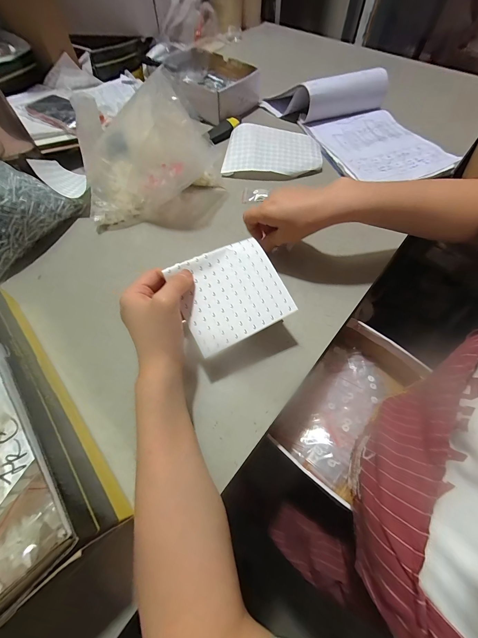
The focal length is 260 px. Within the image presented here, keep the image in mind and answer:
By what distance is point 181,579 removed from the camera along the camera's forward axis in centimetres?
18.9

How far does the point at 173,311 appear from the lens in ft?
0.830

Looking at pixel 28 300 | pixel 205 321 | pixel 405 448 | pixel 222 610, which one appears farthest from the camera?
pixel 28 300

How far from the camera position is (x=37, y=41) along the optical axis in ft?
1.787

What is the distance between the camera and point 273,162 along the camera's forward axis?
50.6 cm

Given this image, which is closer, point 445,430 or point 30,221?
point 445,430

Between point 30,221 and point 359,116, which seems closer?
point 30,221

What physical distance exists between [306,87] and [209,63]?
0.285 m

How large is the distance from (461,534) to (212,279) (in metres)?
0.289

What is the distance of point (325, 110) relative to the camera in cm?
58.0

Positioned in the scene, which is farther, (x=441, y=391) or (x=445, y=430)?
(x=441, y=391)

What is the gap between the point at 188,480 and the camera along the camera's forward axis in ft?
0.765

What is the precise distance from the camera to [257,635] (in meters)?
0.190

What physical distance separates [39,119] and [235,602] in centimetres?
80.2

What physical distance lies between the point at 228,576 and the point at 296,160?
0.618 meters

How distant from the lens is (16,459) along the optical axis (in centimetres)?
21.1

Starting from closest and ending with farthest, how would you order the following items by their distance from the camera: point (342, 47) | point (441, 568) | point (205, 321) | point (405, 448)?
1. point (441, 568)
2. point (405, 448)
3. point (205, 321)
4. point (342, 47)

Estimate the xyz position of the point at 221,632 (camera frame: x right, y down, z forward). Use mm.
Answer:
(-12, 214, 174)

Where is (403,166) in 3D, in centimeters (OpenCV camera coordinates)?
(33.1, -30.5, 51.2)

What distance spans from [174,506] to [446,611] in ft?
0.604

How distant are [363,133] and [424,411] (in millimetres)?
623

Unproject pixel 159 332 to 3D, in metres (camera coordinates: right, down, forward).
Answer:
(-0.078, 0.013, 0.250)

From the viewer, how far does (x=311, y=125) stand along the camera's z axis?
1.959 ft
